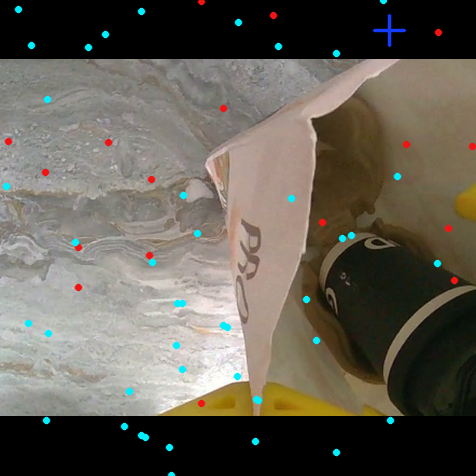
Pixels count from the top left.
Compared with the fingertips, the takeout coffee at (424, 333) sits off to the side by 2.6 inches to the right.
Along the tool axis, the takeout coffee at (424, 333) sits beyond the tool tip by 2.5 inches.
